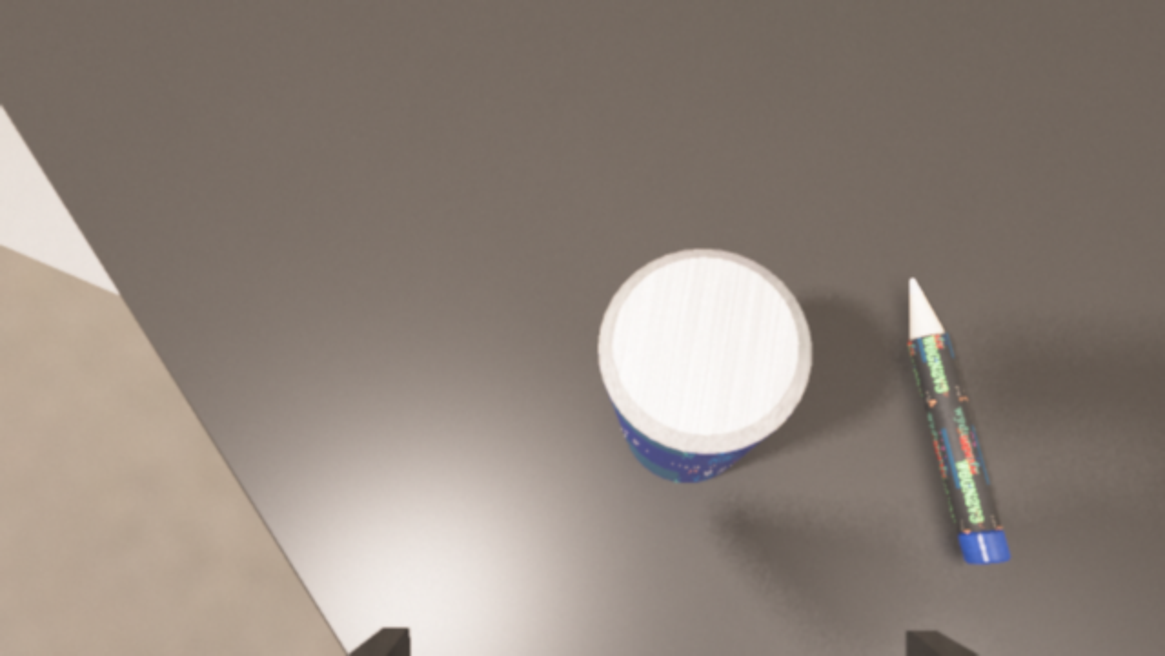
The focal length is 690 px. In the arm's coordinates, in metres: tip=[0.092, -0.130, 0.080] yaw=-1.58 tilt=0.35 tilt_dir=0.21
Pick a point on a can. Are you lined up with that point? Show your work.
Can: at (701, 361)
Spot straight below the gripper: (657, 580)
Offset right in the image ≈ 0.012 m
Offset up in the image ≈ 0.061 m
Image right, in the arm's axes = (cos(yaw), sin(yaw)) = (cos(-1.58), sin(-1.58)) = (-0.009, -1.000)
Image up, in the arm's axes = (-sin(yaw), cos(yaw)) = (1.000, -0.009)
Move = offset right * image right + offset up * image up = 0.012 * (-0.009, -1.000) + 0.061 * (1.000, -0.009) = (0.061, -0.013) m
Target = tip + move = (0.092, -0.130) + (0.061, -0.013) = (0.153, -0.143) m
Length of the move = sqrt(0.061^2 + (-0.013)^2) = 0.062 m
Lined up (within 0.02 m)? 0.062 >= 0.02, so no
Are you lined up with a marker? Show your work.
Marker: at (954, 438)
Spot straight below the gripper: (657, 580)
Offset right in the image ≈ 0.117 m
Offset up in the image ≈ 0.055 m
Image right, in the arm's axes = (cos(yaw), sin(yaw)) = (cos(-1.58), sin(-1.58)) = (-0.009, -1.000)
Image up, in the arm's axes = (-sin(yaw), cos(yaw)) = (1.000, -0.009)
Move = offset right * image right + offset up * image up = 0.117 * (-0.009, -1.000) + 0.055 * (1.000, -0.009) = (0.054, -0.117) m
Target = tip + move = (0.092, -0.130) + (0.054, -0.117) = (0.146, -0.247) m
Length of the move = sqrt(0.054^2 + (-0.117)^2) = 0.129 m
Lined up (within 0.02 m)? 0.129 >= 0.02, so no
